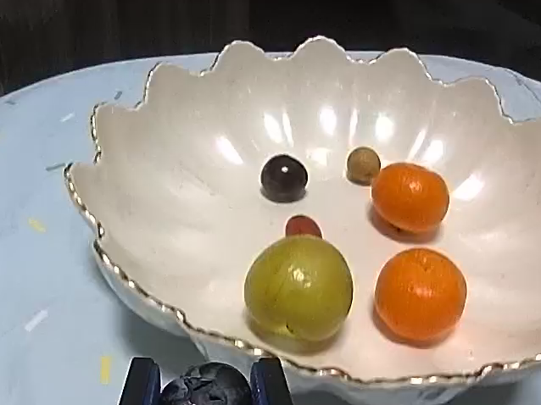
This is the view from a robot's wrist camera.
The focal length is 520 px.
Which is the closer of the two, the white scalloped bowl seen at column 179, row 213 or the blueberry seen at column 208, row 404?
The blueberry

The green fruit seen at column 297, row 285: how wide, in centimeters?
4.7 centimeters

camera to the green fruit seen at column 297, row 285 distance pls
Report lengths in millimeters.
210 millimeters

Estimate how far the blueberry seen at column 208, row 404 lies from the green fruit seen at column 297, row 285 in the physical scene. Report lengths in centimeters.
11.0 centimeters

